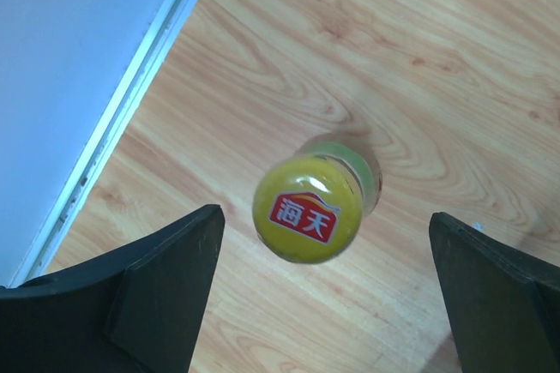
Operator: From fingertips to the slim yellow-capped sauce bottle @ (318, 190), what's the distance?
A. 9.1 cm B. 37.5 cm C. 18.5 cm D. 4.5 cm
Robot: D
